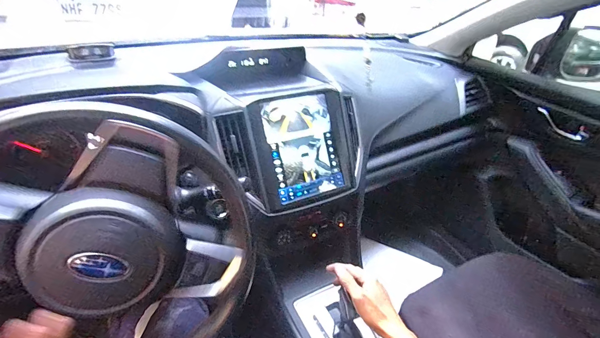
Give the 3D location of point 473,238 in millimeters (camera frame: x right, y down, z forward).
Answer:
(626, 251, 1135)

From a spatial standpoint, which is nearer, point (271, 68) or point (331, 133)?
point (331, 133)

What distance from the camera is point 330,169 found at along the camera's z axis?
0.664 metres

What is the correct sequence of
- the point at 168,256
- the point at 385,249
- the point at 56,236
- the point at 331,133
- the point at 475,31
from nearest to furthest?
the point at 56,236 → the point at 168,256 → the point at 331,133 → the point at 475,31 → the point at 385,249

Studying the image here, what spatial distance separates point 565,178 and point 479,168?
25.5 centimetres

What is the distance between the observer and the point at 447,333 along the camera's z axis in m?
0.701

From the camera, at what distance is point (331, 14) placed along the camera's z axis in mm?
2484

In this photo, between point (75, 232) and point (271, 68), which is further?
point (271, 68)

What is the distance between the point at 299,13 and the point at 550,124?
2.233m

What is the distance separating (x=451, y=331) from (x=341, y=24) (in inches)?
91.43

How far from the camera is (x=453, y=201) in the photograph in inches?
47.16

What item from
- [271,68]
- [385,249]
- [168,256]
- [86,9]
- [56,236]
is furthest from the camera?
[86,9]

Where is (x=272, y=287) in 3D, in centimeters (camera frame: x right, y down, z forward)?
(-5.8, 24.9, 66.2)

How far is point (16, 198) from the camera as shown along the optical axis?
0.364 m

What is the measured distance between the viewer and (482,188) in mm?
1115

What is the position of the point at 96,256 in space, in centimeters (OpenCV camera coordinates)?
(-22.3, 9.6, 34.5)

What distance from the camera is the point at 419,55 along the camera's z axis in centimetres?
107.0

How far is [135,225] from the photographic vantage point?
0.360 m

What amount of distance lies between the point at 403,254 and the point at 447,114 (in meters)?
0.632

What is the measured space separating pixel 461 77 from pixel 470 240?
1.911 ft

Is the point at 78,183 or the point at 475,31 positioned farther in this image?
the point at 475,31

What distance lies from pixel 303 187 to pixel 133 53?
1.789 ft

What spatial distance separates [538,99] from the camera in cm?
94.8
